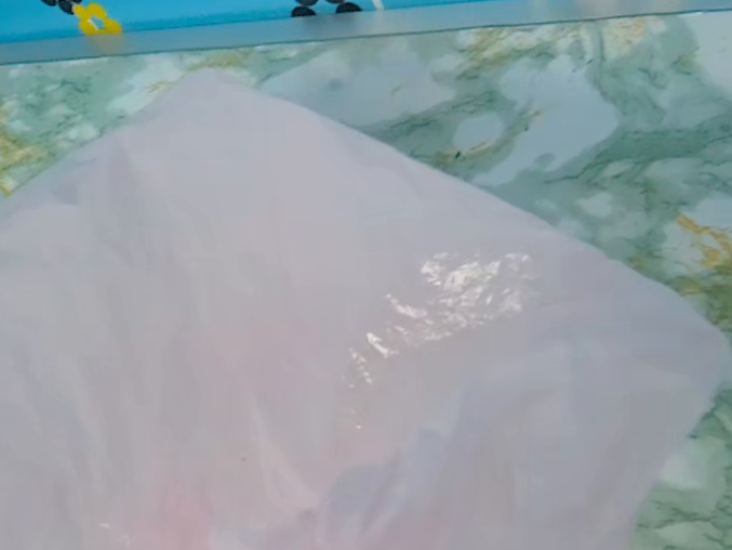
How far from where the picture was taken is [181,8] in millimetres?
558

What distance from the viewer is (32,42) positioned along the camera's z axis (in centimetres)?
60.8

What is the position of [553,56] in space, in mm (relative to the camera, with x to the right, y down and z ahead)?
(107, -114, 446)

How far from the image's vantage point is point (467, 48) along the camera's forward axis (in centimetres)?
46.5

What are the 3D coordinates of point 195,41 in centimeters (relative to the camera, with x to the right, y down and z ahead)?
(-12.5, -15.5, 54.6)

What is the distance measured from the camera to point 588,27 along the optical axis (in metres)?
0.45

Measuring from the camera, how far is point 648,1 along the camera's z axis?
452mm

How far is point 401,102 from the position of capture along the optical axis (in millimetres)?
457

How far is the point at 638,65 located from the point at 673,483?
0.721 feet

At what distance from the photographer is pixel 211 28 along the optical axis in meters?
0.55

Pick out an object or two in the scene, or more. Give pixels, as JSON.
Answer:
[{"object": "bag", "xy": [257, 406]}]

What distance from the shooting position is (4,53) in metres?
0.60
